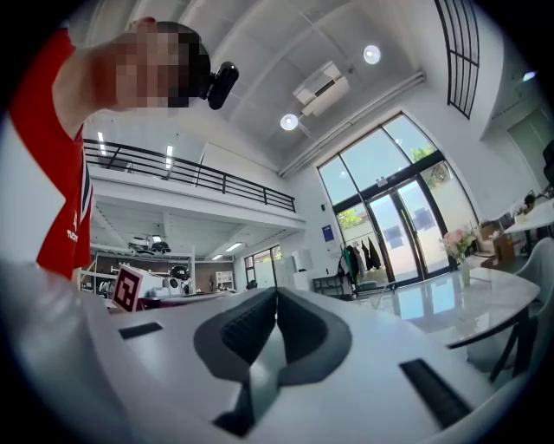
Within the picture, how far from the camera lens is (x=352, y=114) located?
2.909 m

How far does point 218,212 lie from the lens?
2533 millimetres

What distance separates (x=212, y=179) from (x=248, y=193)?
3.398 ft

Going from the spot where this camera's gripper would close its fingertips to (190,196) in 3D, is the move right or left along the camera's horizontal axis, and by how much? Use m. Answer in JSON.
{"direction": "left", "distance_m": 1.679}

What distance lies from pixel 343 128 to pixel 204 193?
4.323m

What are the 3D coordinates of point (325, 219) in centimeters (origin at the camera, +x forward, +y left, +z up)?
(377.2, -140.5, 8.3)

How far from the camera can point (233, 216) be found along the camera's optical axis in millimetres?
2732

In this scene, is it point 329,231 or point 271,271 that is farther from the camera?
point 271,271

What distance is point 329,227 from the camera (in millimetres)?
3651

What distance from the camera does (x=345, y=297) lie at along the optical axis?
2.900m

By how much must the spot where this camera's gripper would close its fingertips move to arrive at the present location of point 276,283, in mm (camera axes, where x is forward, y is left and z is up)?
(4813, 86, -2355)

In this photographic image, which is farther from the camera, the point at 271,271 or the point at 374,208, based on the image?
the point at 271,271

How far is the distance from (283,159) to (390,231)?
480.3 cm

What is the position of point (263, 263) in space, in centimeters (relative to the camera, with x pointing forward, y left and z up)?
(572.2, 69.1, -183.2)

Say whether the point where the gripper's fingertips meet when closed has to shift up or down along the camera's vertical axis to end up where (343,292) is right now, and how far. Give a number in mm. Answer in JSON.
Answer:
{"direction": "down", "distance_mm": 1799}

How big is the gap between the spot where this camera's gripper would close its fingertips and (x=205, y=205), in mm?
2729

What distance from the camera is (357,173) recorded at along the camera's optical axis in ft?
11.395

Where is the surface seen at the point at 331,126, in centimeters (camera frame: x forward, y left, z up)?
(372.7, -179.8, 332.2)

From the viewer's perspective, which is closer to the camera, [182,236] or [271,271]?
[182,236]

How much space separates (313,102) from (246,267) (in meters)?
7.314

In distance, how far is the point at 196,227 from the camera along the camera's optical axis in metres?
3.339

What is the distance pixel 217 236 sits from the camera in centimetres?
420.4

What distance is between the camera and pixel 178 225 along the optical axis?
2973 millimetres

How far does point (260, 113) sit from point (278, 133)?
102.5 centimetres

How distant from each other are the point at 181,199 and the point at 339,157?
4651 millimetres
